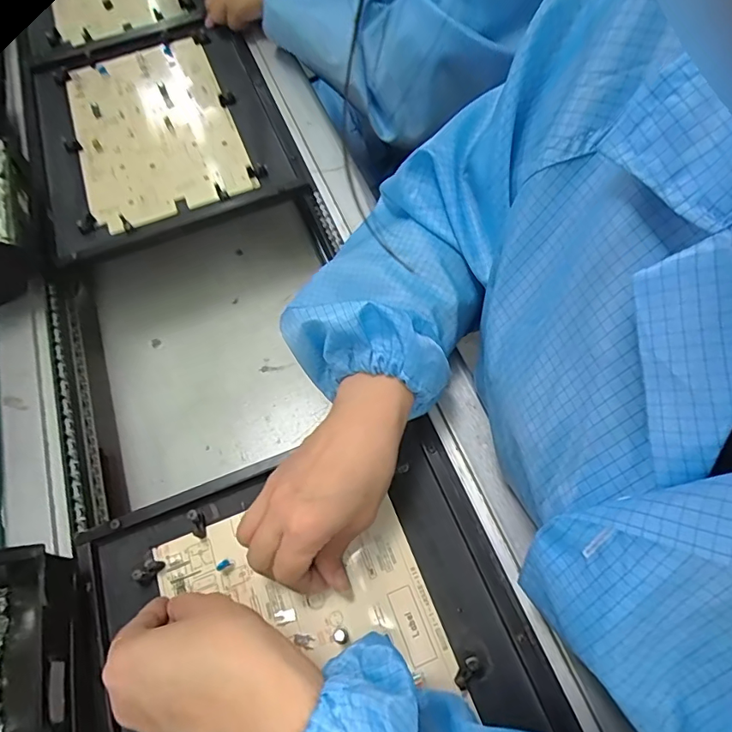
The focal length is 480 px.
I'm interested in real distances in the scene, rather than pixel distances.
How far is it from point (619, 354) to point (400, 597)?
223 mm

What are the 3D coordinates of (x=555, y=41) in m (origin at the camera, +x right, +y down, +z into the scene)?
(0.108, -0.185, 0.276)

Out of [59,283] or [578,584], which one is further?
[59,283]

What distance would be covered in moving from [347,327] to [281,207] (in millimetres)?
252

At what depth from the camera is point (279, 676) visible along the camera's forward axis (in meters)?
0.231

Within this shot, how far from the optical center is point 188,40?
0.605m

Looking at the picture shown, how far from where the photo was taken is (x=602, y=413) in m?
0.207

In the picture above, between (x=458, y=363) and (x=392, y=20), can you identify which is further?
(x=392, y=20)

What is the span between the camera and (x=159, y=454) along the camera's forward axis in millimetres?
486

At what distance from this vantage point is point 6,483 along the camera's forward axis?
0.362 meters

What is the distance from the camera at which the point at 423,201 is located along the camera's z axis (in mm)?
355

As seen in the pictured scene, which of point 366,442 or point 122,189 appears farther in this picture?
point 122,189

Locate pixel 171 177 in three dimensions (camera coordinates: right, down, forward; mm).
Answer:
(-207, -199, 512)

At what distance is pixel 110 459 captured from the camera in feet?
1.532

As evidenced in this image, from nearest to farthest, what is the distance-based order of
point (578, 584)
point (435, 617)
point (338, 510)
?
point (578, 584) < point (338, 510) < point (435, 617)

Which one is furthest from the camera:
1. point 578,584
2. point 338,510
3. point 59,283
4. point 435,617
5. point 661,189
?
point 59,283

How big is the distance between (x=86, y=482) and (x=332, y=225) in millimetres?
314

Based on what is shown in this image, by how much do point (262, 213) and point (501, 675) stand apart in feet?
1.458

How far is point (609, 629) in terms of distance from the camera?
20.0 cm

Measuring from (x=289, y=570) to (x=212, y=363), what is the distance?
0.301 m

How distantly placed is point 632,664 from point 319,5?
640 millimetres

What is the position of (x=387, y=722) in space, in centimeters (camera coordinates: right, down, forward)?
(0.9, 14.6, 19.8)

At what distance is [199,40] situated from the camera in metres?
0.611
